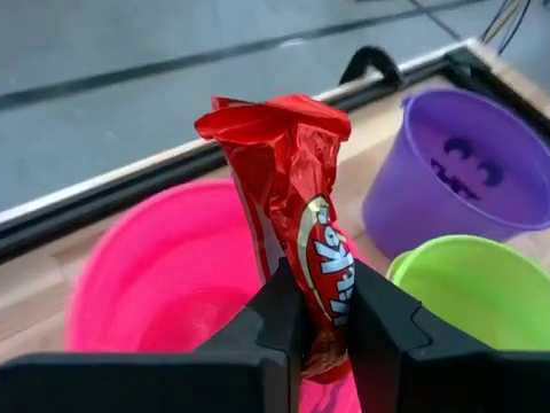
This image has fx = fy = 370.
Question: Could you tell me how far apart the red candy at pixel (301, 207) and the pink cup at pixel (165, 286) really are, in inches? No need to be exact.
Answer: 7

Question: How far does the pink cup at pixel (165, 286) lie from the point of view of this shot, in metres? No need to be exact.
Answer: 0.25

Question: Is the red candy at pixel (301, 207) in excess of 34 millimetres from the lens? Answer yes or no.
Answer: Yes

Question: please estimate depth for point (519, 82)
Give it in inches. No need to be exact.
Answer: 24

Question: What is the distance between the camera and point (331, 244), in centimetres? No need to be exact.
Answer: 8

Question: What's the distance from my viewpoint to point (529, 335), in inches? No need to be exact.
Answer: 10

